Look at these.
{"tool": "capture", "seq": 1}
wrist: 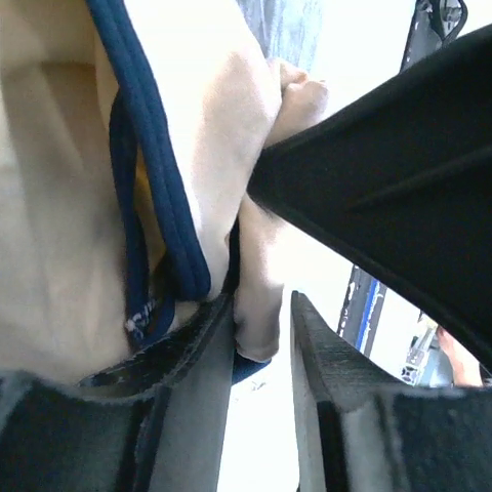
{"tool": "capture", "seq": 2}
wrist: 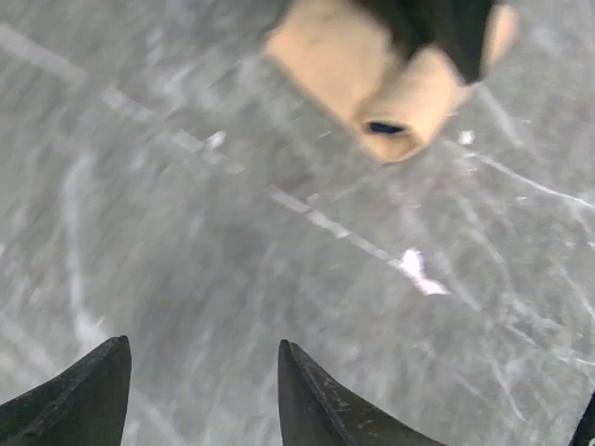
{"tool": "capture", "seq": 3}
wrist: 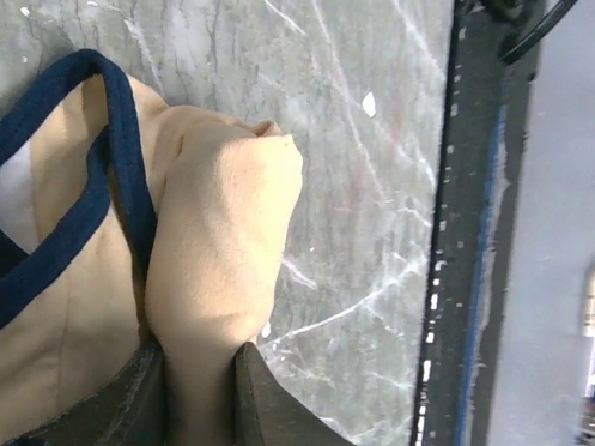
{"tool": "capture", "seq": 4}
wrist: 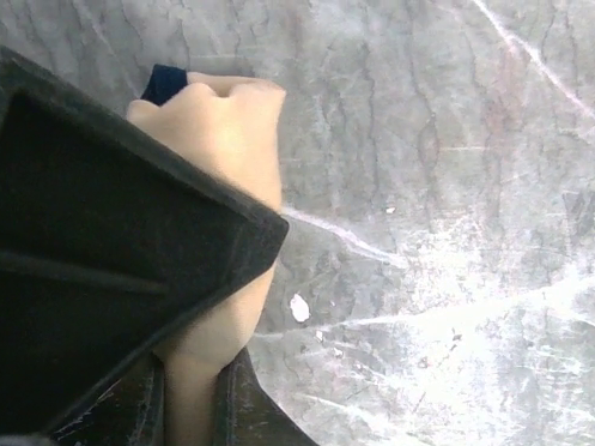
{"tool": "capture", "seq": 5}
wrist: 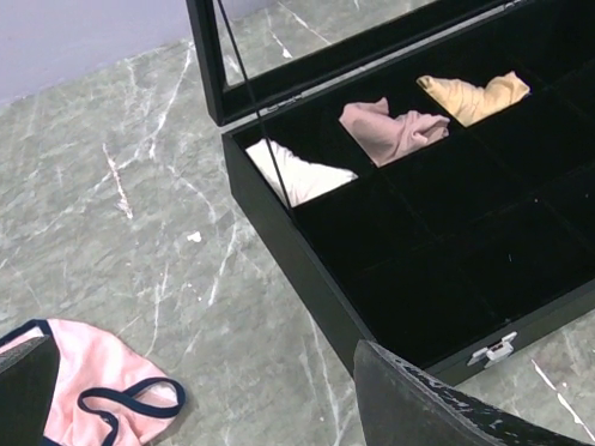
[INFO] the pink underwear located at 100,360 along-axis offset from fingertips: 12.6 centimeters
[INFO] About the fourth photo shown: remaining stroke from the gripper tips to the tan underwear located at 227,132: 1.5 centimeters
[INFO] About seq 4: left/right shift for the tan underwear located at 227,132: right 0.7 centimeters
